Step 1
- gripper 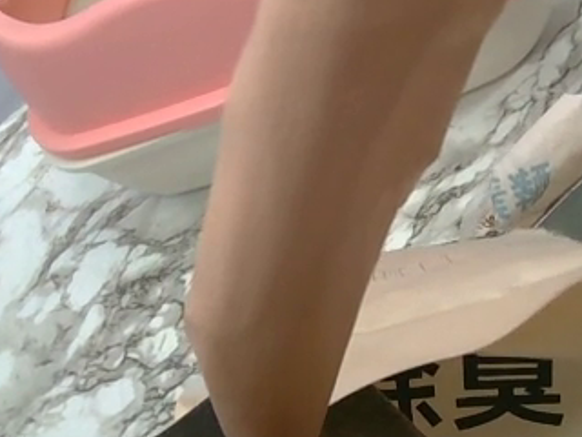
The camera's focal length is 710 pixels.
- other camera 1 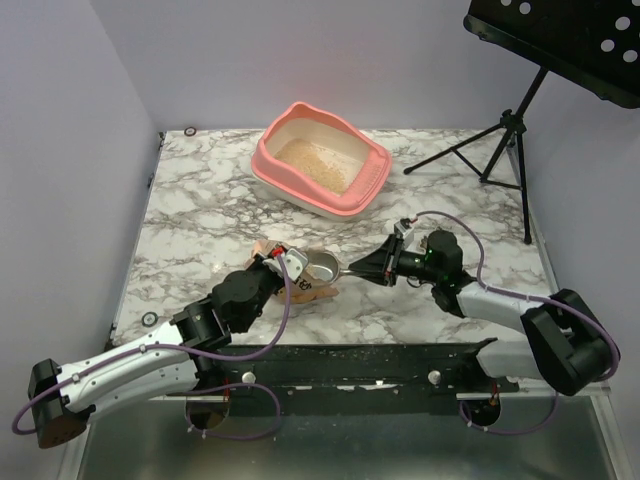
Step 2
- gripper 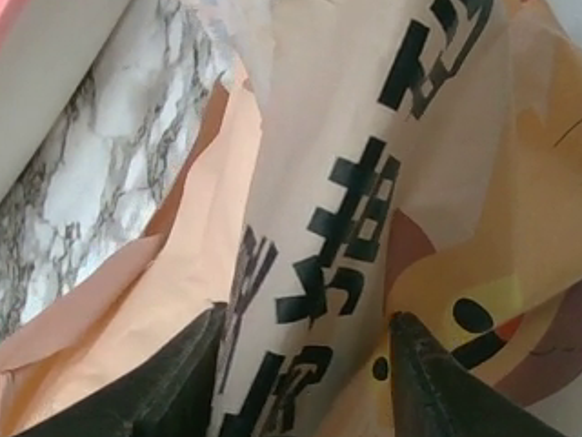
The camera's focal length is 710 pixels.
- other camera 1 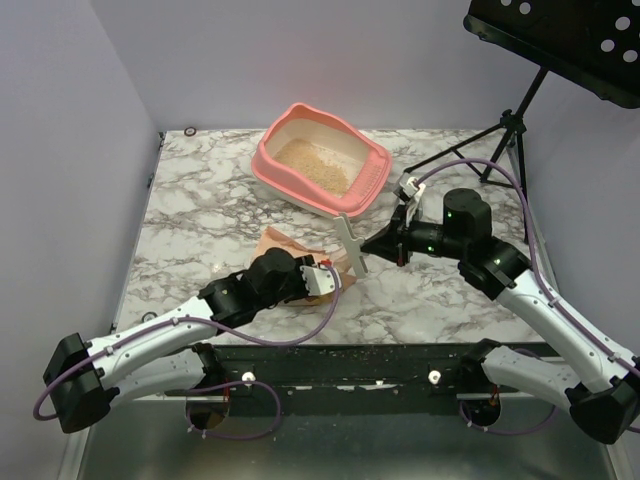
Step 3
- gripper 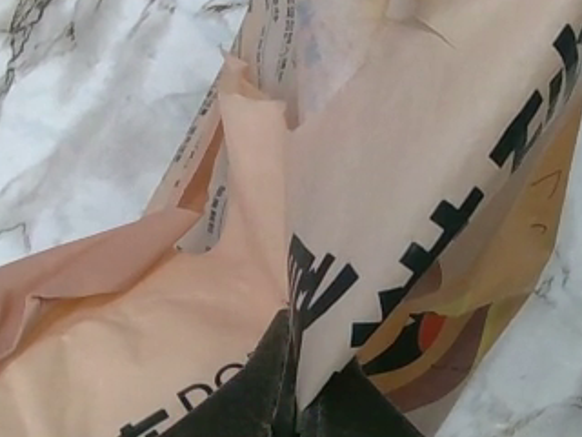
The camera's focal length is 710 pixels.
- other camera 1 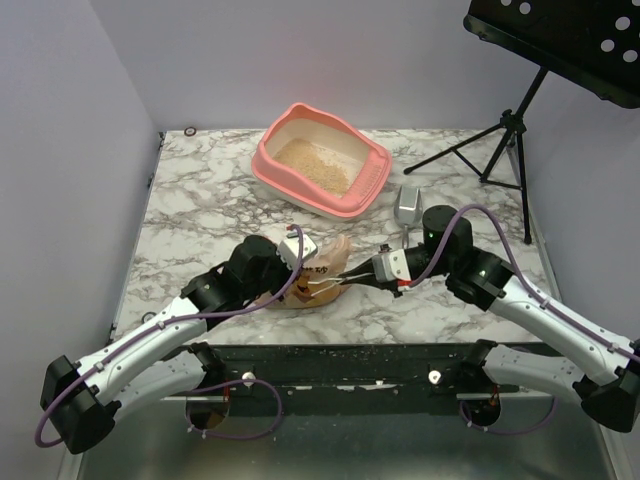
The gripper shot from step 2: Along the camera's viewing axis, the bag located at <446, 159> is 5.0 inches out.
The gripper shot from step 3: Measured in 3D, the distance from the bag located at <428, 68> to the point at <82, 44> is 9.5 inches.
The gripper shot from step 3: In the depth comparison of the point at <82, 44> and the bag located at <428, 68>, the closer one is the bag located at <428, 68>.
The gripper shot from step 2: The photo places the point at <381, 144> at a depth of 4.0 inches.
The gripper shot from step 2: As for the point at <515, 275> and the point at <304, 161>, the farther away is the point at <515, 275>.
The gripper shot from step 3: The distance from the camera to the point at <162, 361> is 5.6 inches.
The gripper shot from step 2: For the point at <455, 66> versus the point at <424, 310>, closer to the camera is the point at <455, 66>.
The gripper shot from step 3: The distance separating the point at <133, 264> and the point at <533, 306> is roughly 6.7 inches.
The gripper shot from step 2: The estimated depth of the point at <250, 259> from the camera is 4.1 inches.
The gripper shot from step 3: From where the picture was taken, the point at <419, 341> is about 6.9 inches away.
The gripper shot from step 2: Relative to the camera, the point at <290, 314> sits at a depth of 4.0 inches.
